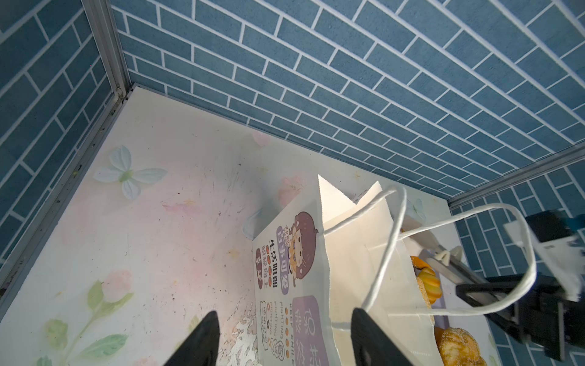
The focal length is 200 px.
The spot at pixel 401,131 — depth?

roughly 62.0 cm

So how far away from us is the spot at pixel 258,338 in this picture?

roughly 37.8 cm

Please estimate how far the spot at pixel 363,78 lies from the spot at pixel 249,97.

roughly 29.0 cm

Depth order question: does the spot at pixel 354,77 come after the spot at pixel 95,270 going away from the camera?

yes

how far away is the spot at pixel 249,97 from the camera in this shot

roughly 55.0 cm

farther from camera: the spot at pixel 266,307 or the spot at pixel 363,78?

the spot at pixel 363,78

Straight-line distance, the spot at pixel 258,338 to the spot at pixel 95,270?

roughly 29.6 cm

